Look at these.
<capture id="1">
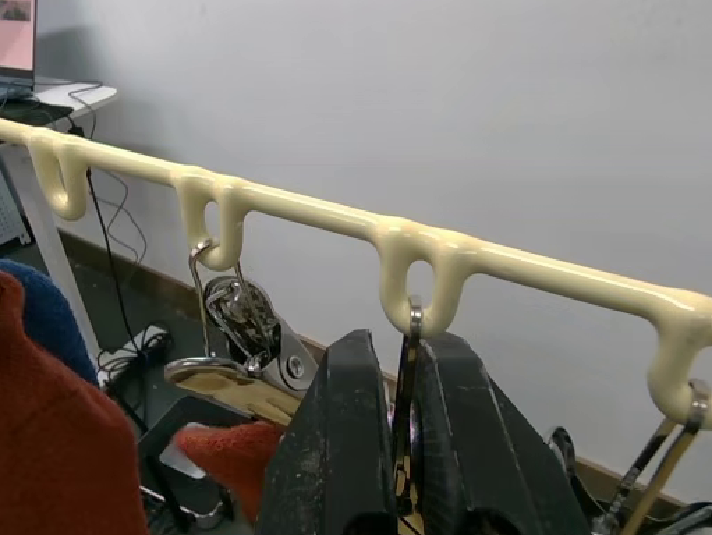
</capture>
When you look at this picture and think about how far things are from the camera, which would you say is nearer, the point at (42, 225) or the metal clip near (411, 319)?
The metal clip near (411, 319)
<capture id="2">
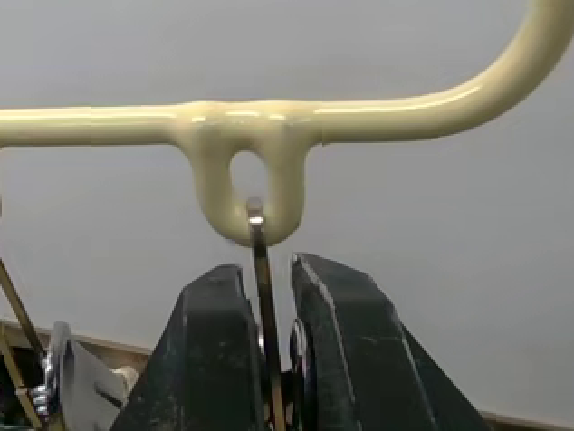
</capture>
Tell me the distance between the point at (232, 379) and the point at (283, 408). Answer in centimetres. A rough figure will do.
2cm
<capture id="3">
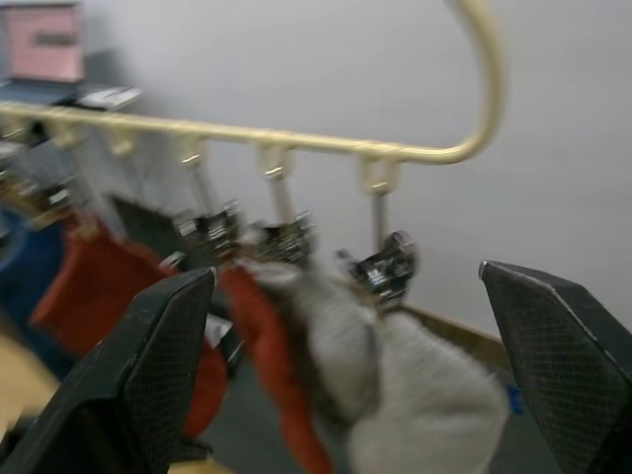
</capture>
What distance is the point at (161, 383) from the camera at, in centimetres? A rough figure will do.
7cm
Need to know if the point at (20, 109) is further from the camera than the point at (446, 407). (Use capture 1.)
Yes
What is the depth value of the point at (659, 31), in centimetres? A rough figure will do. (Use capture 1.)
64cm
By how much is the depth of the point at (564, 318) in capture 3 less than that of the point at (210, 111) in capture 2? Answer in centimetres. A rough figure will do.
3cm
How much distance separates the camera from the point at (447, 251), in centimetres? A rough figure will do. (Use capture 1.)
9cm
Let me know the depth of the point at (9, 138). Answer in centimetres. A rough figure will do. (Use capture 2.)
11cm
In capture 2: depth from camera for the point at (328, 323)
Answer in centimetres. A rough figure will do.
8cm
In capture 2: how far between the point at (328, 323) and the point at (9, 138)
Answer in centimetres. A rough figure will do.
6cm
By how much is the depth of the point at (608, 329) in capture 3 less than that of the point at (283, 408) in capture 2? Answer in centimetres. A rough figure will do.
2cm
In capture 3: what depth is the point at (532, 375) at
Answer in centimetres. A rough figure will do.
8cm
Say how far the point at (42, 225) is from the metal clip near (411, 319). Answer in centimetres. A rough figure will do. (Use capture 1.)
107cm
